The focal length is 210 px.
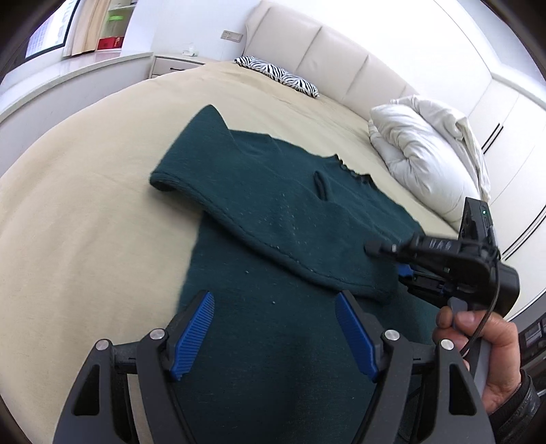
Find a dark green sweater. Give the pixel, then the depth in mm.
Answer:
[273,219], 170 mm

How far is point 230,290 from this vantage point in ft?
0.436

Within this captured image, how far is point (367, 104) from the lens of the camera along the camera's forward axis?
132.5 cm

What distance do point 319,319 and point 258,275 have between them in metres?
0.056

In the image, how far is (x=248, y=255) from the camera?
0.509 ft

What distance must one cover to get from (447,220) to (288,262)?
2.737 feet

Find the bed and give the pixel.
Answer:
[85,205]

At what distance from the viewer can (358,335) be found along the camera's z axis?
7.9 centimetres

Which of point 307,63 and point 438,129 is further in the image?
point 307,63

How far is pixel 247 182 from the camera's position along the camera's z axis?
0.178 m

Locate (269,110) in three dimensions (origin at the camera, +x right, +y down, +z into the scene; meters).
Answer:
(-0.009, -0.303, 0.444)

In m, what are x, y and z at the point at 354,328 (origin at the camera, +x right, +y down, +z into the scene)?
(0.037, 0.042, 0.084)

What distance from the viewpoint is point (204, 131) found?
186 mm

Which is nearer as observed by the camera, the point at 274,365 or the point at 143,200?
the point at 274,365

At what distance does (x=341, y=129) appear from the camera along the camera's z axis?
69.9cm

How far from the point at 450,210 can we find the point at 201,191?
822mm

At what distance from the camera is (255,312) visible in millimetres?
130

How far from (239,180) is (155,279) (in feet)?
0.344

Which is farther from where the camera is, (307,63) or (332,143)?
(307,63)
